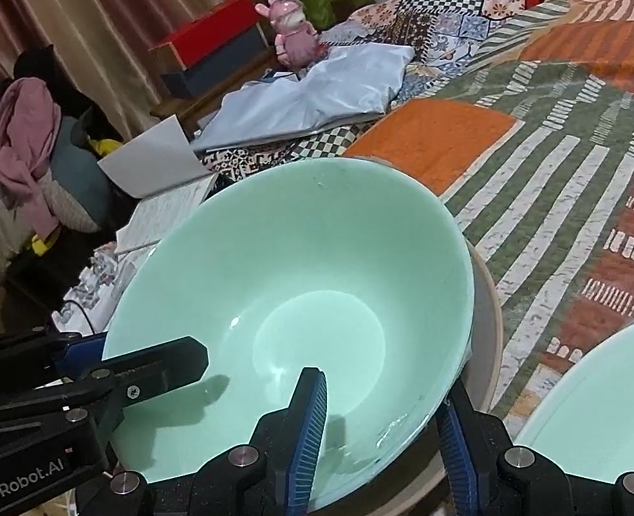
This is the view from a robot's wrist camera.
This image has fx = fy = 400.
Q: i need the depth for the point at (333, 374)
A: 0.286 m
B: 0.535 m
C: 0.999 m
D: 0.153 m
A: D
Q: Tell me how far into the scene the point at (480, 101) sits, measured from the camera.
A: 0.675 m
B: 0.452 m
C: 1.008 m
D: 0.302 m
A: D
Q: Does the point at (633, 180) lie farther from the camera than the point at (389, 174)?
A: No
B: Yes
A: B
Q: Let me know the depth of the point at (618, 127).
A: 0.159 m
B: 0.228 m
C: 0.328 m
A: B
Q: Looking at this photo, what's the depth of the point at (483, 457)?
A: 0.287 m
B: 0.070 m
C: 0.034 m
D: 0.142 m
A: B
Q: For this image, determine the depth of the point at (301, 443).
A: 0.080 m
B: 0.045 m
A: A
